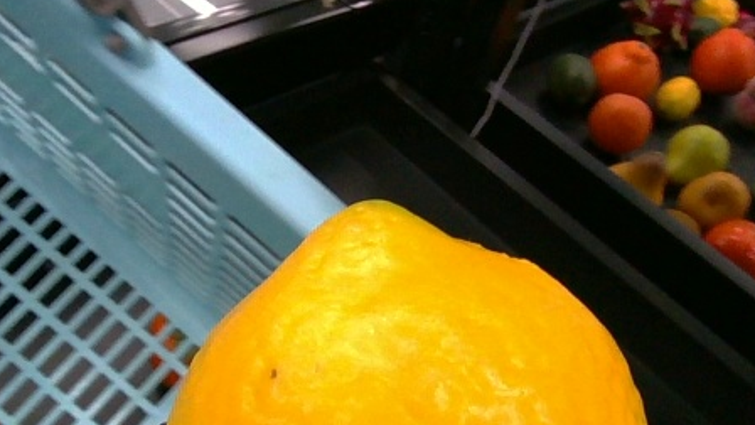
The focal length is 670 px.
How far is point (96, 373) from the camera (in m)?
0.38
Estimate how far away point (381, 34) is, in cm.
79.4
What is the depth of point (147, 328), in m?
0.39
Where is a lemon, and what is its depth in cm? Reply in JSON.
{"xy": [680, 93], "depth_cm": 94.9}
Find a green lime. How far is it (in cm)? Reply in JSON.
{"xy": [570, 76], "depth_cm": 92.3}
